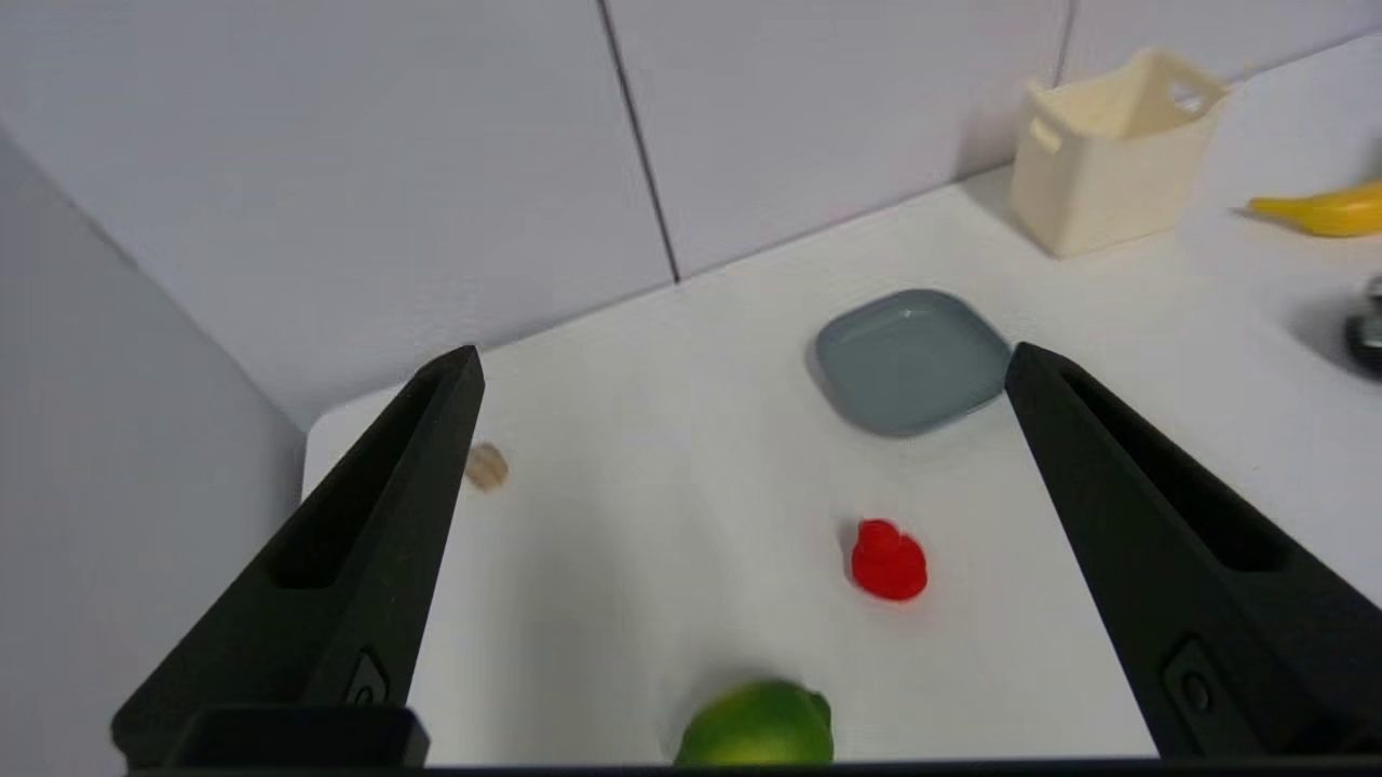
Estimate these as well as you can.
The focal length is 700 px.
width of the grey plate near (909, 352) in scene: 5.3 inches
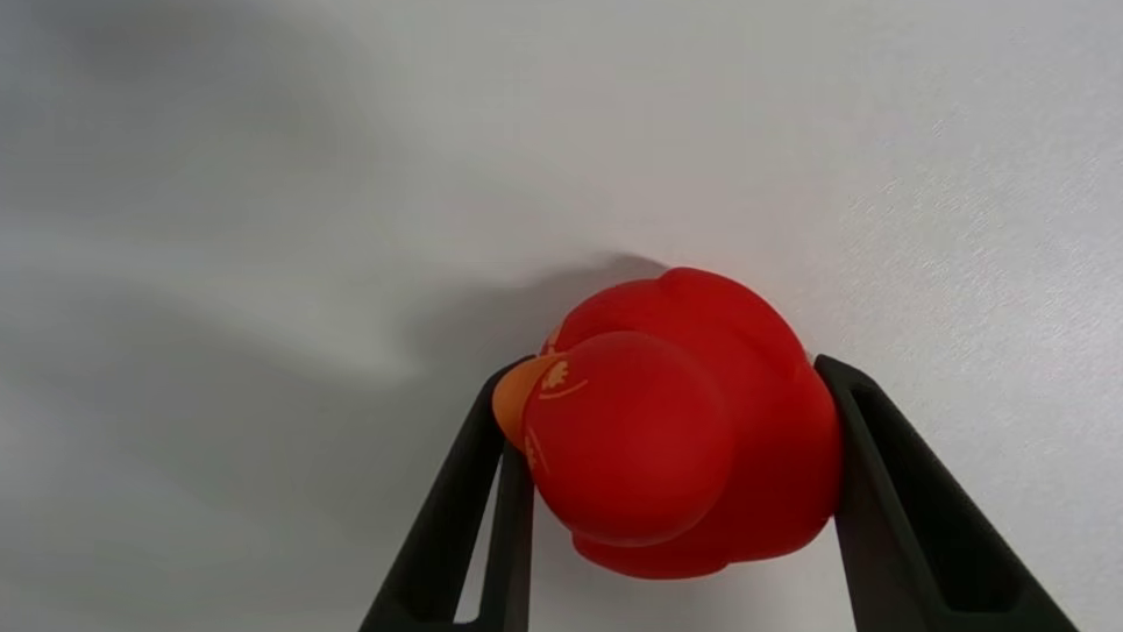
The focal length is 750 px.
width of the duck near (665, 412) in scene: 1.8 inches
